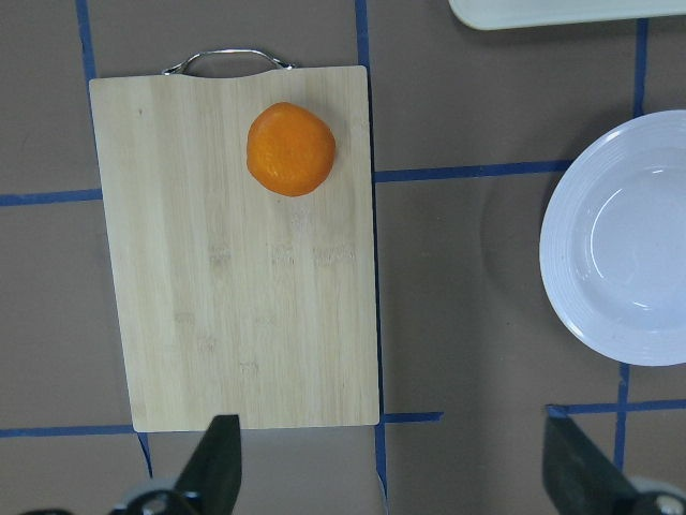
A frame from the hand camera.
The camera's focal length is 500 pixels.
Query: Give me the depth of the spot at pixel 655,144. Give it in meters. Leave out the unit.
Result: 0.420
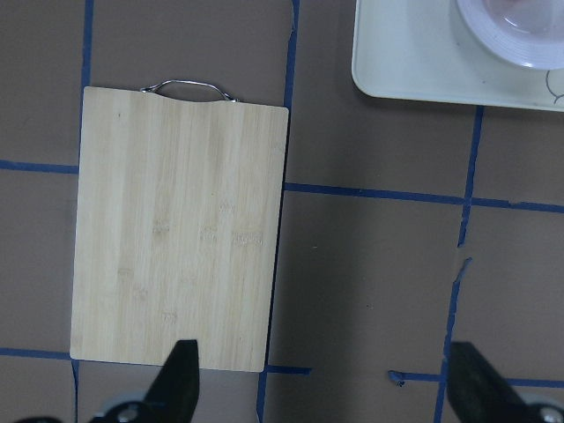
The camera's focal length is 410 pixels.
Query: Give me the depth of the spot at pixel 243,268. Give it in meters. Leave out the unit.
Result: 0.505
